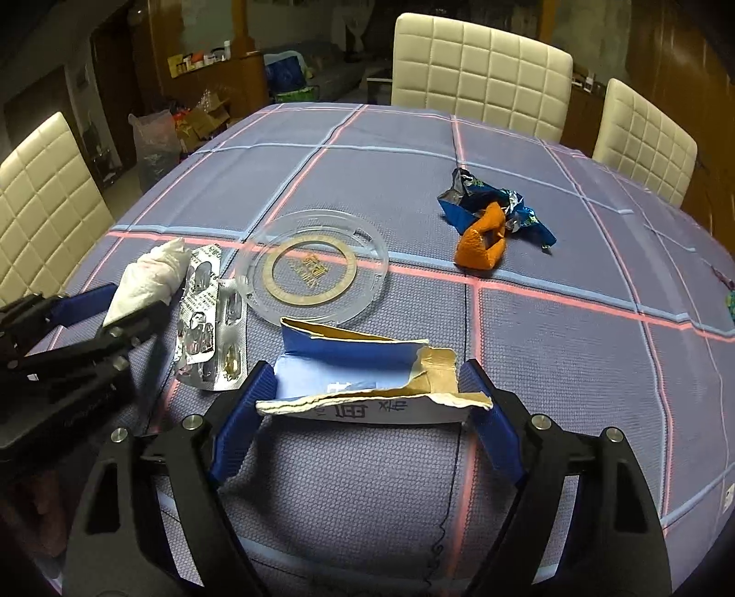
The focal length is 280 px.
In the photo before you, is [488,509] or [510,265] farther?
[510,265]

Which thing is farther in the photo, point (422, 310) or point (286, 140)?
point (286, 140)

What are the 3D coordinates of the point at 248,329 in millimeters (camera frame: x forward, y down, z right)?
(140, 19, -63)

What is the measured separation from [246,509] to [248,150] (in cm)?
34.3

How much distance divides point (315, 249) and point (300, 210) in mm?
47

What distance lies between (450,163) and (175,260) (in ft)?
0.851

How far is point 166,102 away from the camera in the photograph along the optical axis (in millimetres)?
1476

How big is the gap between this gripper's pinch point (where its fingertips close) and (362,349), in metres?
0.016

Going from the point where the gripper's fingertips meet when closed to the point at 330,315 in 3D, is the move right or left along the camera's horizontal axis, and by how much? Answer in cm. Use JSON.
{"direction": "left", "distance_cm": 2.0}

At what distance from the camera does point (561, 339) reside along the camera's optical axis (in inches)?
5.37

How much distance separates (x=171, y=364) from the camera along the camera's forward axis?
4.90 inches

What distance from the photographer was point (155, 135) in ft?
4.424

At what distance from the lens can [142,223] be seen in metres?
0.207

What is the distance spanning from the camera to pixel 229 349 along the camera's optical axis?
13.3cm

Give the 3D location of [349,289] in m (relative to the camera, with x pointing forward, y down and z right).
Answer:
(0.157, -0.003, -0.010)

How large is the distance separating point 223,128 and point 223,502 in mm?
2338

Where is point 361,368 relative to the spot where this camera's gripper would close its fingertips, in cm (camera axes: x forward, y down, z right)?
(-0.6, -0.4, -0.4)

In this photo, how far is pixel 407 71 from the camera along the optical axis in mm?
441

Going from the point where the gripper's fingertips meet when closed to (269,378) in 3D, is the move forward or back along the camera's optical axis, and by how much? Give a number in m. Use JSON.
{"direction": "back", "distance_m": 0.021}

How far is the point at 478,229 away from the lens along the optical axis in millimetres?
158

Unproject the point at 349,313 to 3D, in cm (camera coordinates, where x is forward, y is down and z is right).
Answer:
(14.7, 1.0, -0.9)

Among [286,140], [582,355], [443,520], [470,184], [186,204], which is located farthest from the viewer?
[286,140]

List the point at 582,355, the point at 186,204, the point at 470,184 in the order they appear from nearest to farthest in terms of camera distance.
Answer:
the point at 582,355 < the point at 470,184 < the point at 186,204

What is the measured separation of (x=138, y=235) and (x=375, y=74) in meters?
3.487

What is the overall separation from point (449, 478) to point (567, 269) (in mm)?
166

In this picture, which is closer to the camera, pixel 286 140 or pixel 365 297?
pixel 365 297

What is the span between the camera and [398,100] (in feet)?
1.609
